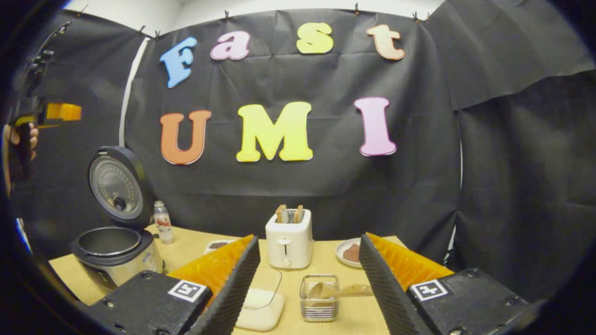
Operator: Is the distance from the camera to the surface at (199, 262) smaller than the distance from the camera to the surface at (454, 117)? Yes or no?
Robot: yes
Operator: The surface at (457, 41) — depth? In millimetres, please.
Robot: Somewhere near 622 millimeters.
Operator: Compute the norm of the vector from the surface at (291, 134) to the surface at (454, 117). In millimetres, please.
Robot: About 843 millimeters apart.
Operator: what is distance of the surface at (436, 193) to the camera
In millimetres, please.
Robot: Roughly 820 millimeters.
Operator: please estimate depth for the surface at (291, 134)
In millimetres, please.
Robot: I'd say 928 millimeters.
